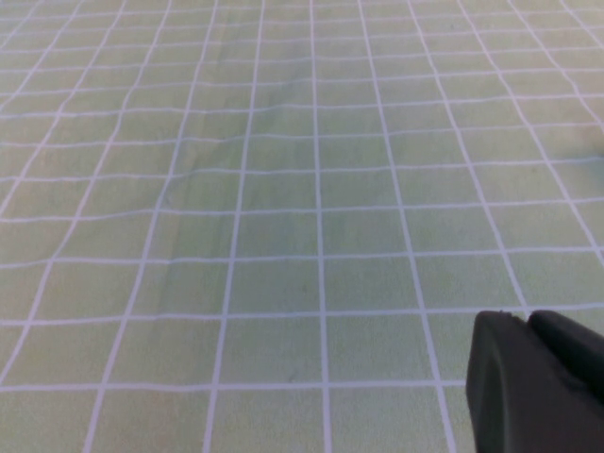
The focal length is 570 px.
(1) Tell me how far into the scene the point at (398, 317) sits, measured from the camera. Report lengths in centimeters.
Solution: 27.4
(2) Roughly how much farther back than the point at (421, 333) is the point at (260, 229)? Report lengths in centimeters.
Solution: 6.1
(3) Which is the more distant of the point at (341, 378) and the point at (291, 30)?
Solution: point at (291, 30)
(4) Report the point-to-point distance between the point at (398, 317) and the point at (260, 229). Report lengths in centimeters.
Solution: 9.8
